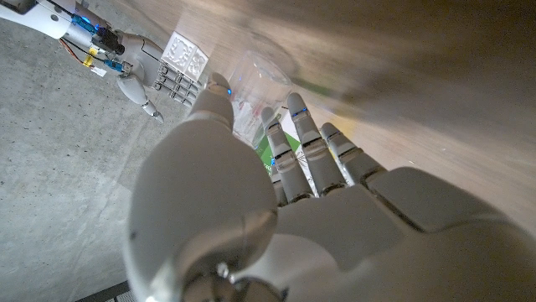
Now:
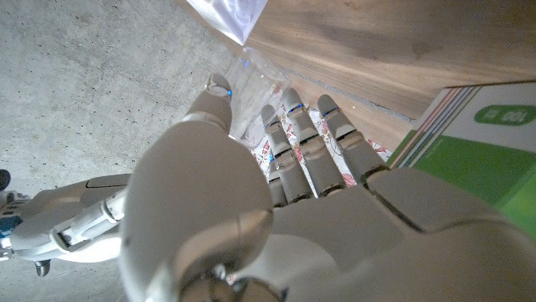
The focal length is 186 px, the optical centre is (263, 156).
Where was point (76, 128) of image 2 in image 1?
[24, 124]
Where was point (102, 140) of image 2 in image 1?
[52, 133]
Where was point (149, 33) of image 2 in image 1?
hidden
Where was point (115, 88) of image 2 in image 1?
[64, 85]
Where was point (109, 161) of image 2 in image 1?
[60, 153]
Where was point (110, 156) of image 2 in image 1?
[61, 148]
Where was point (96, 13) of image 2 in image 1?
hidden
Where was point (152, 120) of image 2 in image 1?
[103, 112]
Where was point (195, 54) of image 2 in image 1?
hidden
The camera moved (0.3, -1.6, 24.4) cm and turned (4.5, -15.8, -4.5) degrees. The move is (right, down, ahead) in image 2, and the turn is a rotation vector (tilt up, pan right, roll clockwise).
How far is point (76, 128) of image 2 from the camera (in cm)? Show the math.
Same point in image 1: (24, 124)
Lens distortion: small
With the camera's turn undone = (24, 124) rotated by (-4.5, 15.8, 4.5) degrees = (130, 132)
Disparity in x = 130 - 76 = 54 px
Pixels from centre = 130 - 263 = -133 px
Depth = (focal length × move right - pixels from centre × move ahead) / disparity = (186 × 0.3 - (-133) × 24.4) / 54 = (55.8 - (-3245.2)) / 54 = 3301 / 54 = 61.1 cm
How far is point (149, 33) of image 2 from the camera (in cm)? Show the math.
Same point in image 1: hidden, so can't triangulate
Estimated depth ≈ 59.2 cm
